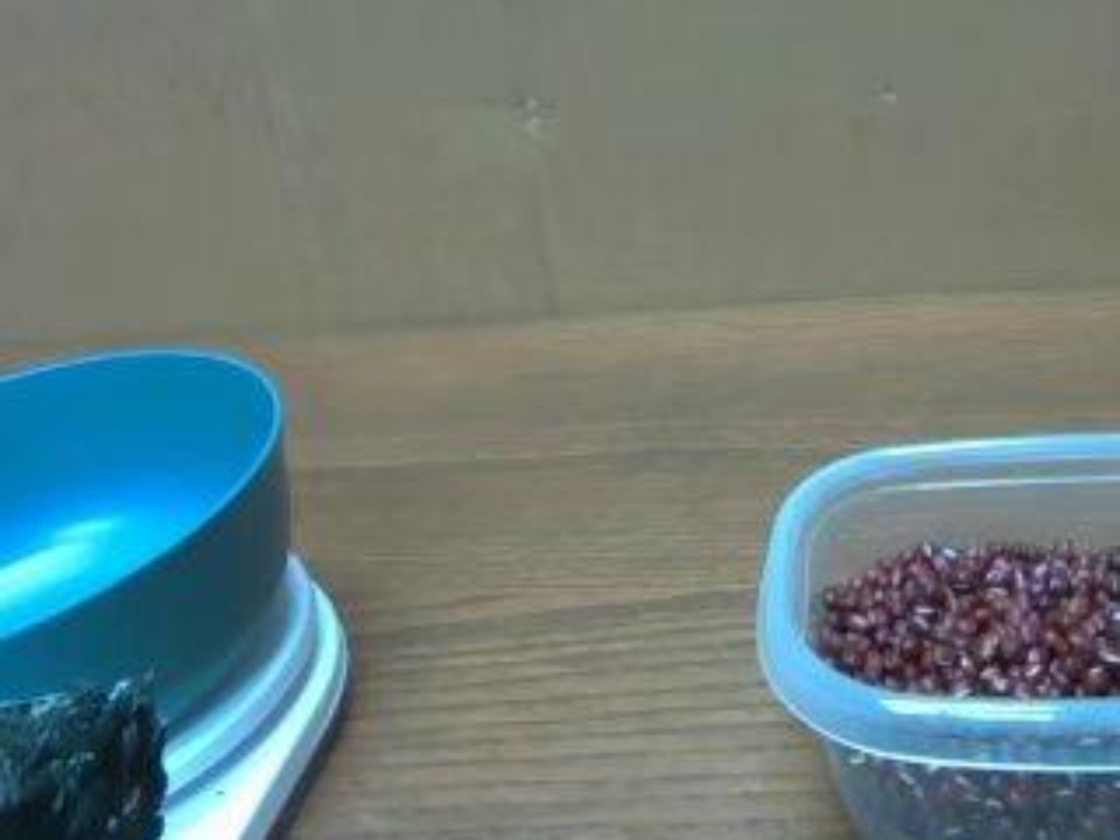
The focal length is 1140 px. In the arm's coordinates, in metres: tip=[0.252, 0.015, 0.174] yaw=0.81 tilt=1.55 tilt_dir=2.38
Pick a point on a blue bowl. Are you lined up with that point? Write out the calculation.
Blue bowl: pixel (15, 547)
Going straight down, the gripper lands: below the image
Error right in the image ≈ -0.258 m
Error up in the image ≈ 0.247 m
Image right, in the arm's axes = (cos(yaw), sin(yaw)) = (cos(0.81), sin(0.81)) = (0.689, 0.724)
Image up, in the arm's axes = (-sin(yaw), cos(yaw)) = (-0.724, 0.689)
Move = error right × image right + error up × image up = -0.258 × (0.689, 0.724) + 0.247 × (-0.724, 0.689) = (-0.357, -0.017) m
Goal = tip + move = (0.252, 0.015) + (-0.357, -0.017) = (-0.105, -0.002) m
Distance to move = √((-0.357)² + (-0.017)²) = 0.357 m
Lined up (within 0.02 m)? 0.357 ≥ 0.02, so no
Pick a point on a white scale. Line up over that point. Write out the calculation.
White scale: pixel (250, 736)
Going straight down, the gripper lands: below the image
Error right in the image ≈ -0.155 m
Error up in the image ≈ 0.176 m
Image right, in the arm's axes = (cos(yaw), sin(yaw)) = (cos(0.81), sin(0.81)) = (0.689, 0.724)
Image up, in the arm's axes = (-sin(yaw), cos(yaw)) = (-0.724, 0.689)
Move = error right × image right + error up × image up = -0.155 × (0.689, 0.724) + 0.176 × (-0.724, 0.689) = (-0.234, 0.009) m
Goal = tip + move = (0.252, 0.015) + (-0.234, 0.009) = (0.018, 0.024) m
Distance to move = √((-0.234)² + 0.009²) = 0.234 m
Lined up to begin with (within 0.02 m)? 0.234 ≥ 0.02, so no
